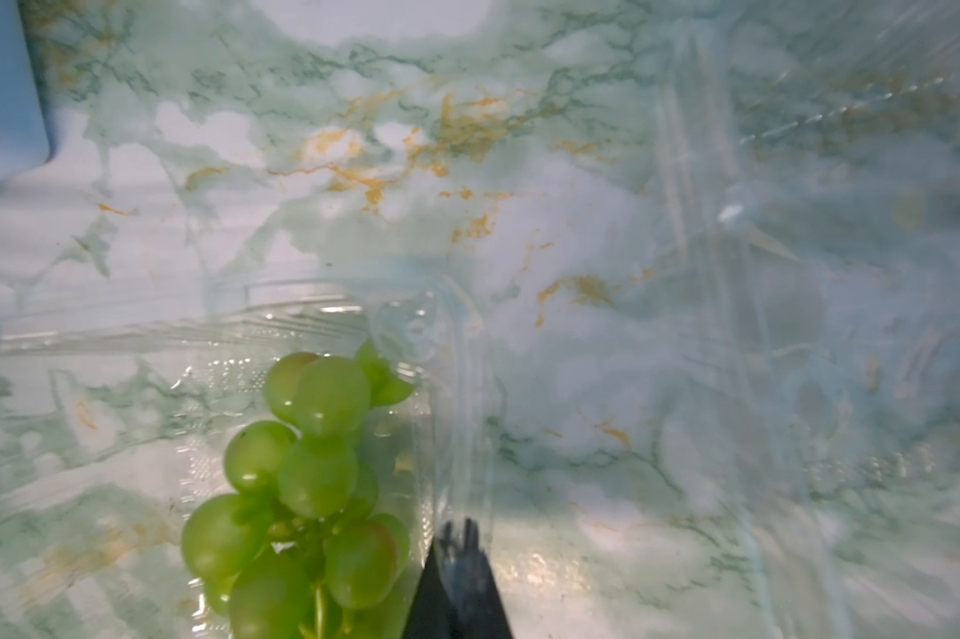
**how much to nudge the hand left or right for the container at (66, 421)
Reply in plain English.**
Relative to the jaws, the side-to-side position of the container at (66, 421) is 14.4 centimetres left.

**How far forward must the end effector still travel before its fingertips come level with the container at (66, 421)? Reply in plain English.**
The forward distance from the fingertips along the gripper's axis to the container at (66, 421) is 4.9 centimetres.

